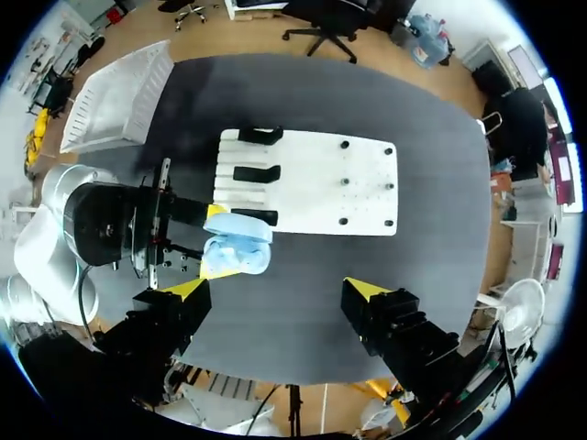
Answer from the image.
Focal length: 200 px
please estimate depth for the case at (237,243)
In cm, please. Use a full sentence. From where the picture was taken, the case at (237,243) is about 13.6 cm away.
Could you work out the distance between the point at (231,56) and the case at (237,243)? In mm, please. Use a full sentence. The direct distance between the point at (231,56) and the case at (237,243) works out to 401 mm.
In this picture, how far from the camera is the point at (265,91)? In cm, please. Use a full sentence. From where the picture was taken, the point at (265,91) is about 29.7 cm away.
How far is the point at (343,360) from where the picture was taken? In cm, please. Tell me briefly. The point at (343,360) is at a depth of 28.7 cm.
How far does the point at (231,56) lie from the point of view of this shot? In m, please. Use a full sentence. The range from the camera to the point at (231,56) is 0.302 m.
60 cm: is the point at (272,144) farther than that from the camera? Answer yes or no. no
